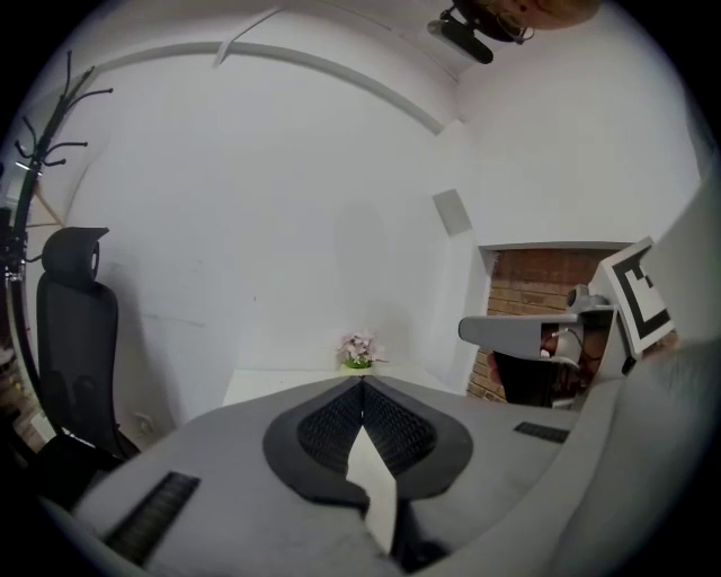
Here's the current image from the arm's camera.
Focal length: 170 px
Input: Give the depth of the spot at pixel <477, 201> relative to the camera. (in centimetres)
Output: 73.5 cm
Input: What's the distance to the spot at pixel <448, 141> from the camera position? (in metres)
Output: 0.730 m
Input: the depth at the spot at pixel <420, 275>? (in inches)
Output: 31.5 in
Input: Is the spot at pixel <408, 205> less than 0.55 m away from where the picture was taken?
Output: nope
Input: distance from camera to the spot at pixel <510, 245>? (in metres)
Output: 0.625 m
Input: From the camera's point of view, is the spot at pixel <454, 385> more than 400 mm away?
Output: yep
